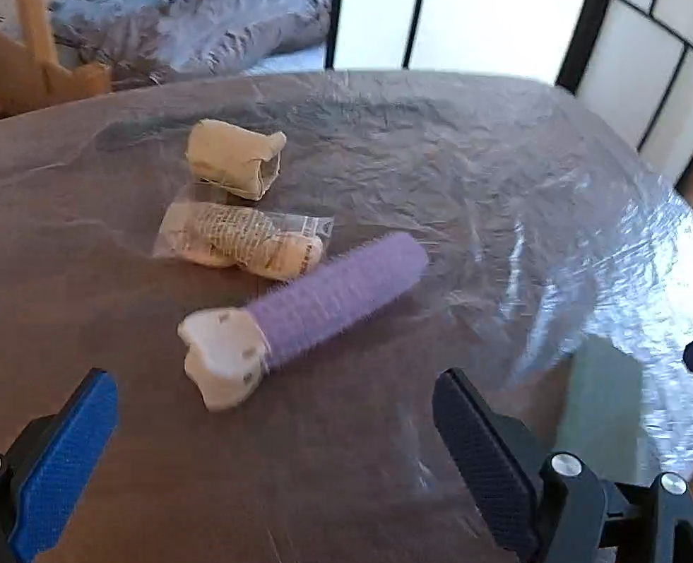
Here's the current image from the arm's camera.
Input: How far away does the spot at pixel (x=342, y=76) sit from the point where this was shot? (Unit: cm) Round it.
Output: Roughly 32 cm.
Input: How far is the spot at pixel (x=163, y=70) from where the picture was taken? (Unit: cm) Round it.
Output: Roughly 98 cm.
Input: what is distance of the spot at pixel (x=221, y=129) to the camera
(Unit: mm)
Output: Roughly 199 mm.
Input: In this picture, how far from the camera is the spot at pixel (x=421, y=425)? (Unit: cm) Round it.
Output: Roughly 16 cm.
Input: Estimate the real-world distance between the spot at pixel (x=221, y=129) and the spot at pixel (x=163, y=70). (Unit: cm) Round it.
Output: Roughly 101 cm.
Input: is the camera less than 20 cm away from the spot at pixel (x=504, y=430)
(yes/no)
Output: Yes.
